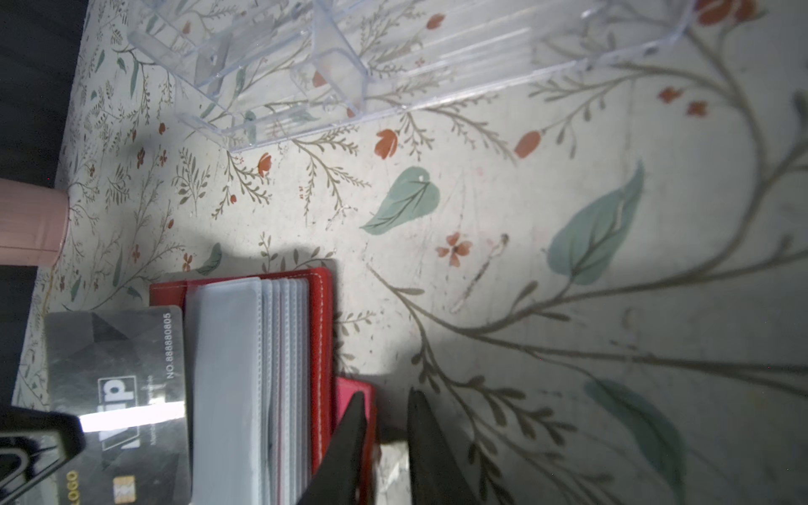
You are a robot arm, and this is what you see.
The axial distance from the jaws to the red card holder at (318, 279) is 0.037 metres.
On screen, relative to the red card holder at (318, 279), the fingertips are lower.
